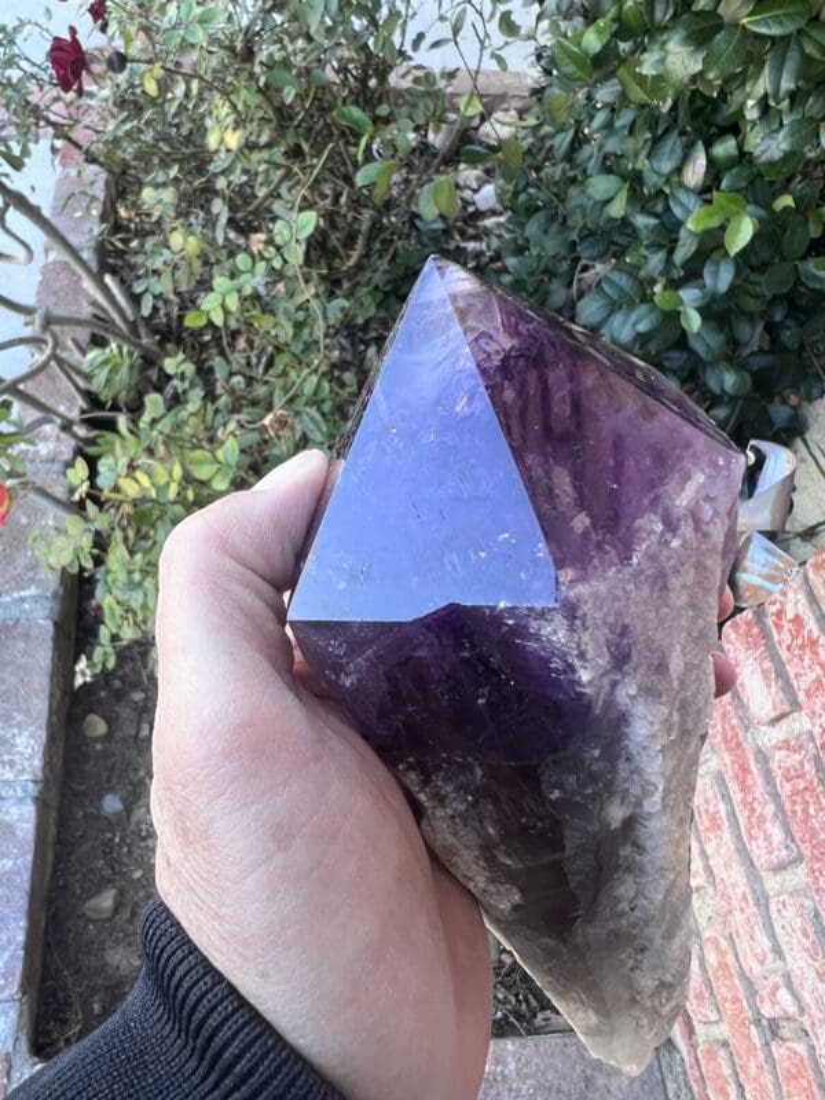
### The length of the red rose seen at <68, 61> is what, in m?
The physical length of the red rose seen at <68, 61> comes to roughly 0.06 m.

